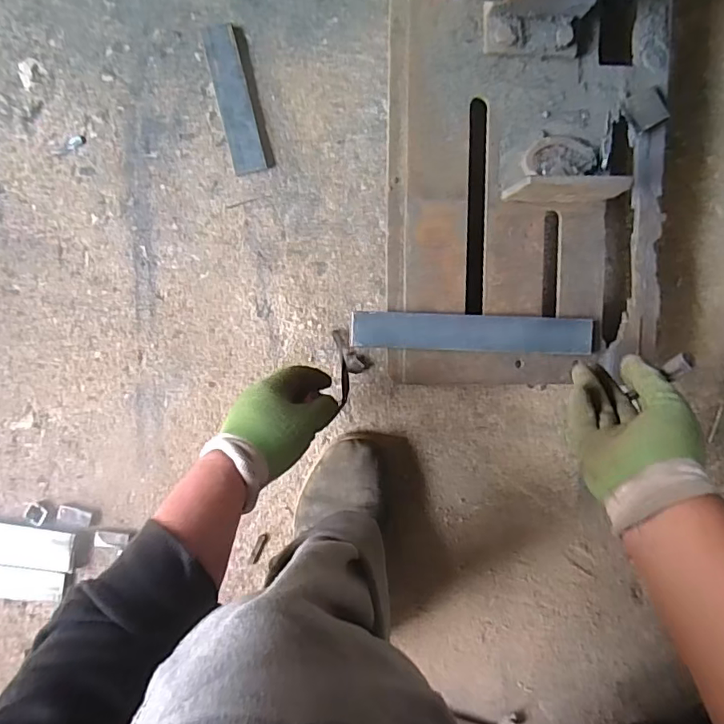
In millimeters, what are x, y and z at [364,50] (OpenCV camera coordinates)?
(2, -369, 611)

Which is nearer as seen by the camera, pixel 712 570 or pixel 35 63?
pixel 712 570

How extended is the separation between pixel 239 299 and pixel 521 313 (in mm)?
330

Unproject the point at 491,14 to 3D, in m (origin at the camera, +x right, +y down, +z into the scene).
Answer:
(0.134, -0.362, 0.537)

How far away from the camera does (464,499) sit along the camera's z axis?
0.639m

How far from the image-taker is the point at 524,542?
2.112ft

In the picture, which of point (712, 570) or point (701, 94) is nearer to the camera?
point (712, 570)

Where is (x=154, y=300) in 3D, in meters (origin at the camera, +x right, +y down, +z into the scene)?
(-0.248, -0.073, 0.620)

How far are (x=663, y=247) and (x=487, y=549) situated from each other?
0.437 metres

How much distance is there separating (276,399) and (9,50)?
525mm

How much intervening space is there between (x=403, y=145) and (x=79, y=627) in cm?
51.6

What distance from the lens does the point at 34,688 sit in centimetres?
30.5

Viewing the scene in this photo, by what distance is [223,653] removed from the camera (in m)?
0.205

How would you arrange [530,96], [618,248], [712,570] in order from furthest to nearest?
[618,248] > [530,96] > [712,570]

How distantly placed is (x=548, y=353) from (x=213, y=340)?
391mm

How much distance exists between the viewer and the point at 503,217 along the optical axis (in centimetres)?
56.7

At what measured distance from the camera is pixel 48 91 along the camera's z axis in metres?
0.600

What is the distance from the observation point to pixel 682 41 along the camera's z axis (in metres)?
0.611

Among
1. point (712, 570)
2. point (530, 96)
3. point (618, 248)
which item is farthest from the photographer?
point (618, 248)

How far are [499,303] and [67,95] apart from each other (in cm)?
55.2

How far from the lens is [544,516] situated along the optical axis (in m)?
0.642

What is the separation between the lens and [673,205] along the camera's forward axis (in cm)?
64.2

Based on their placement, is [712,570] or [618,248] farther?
[618,248]
